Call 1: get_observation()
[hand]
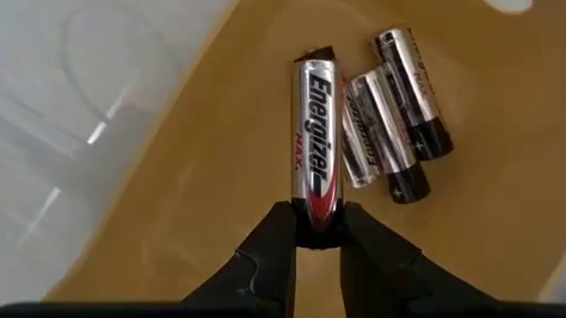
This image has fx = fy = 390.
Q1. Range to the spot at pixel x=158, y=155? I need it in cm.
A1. 13.7 cm.

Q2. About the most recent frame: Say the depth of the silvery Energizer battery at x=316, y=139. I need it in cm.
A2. 10.3 cm.

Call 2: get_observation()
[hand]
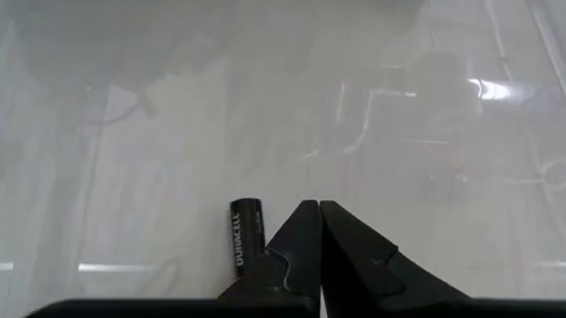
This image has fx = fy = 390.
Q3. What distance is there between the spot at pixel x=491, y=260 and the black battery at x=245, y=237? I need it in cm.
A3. 13.1 cm.

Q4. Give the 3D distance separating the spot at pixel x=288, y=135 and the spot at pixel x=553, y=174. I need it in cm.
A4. 16.8 cm.

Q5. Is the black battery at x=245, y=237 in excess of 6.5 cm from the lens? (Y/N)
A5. Y.

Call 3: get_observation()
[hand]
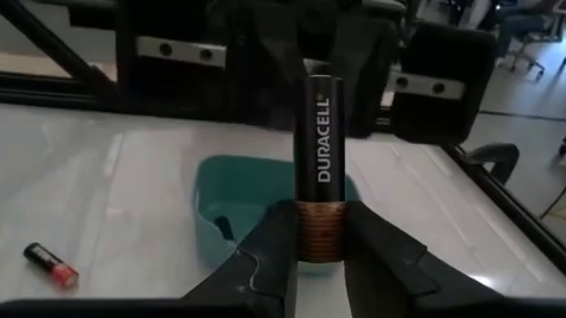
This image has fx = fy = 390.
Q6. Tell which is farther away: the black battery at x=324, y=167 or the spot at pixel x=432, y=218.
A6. The spot at pixel x=432, y=218.

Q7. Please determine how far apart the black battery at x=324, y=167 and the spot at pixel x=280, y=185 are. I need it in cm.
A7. 30.5 cm.

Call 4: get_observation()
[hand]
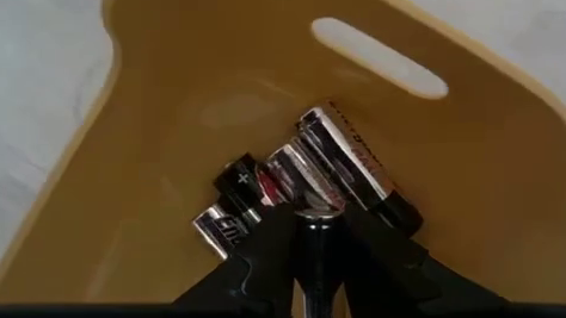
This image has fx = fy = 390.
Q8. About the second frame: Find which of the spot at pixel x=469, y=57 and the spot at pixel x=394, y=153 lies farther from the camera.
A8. The spot at pixel x=469, y=57.

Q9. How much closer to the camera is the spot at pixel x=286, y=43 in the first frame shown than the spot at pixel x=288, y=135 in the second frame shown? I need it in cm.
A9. 6.1 cm.

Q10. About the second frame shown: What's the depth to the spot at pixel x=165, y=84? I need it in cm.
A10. 19.2 cm.

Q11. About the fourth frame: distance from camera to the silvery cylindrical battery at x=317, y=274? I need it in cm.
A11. 9.4 cm.

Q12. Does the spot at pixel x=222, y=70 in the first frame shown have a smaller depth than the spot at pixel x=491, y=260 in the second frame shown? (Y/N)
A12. Y.

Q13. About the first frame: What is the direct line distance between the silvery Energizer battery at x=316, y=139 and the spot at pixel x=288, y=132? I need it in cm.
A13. 4.1 cm.

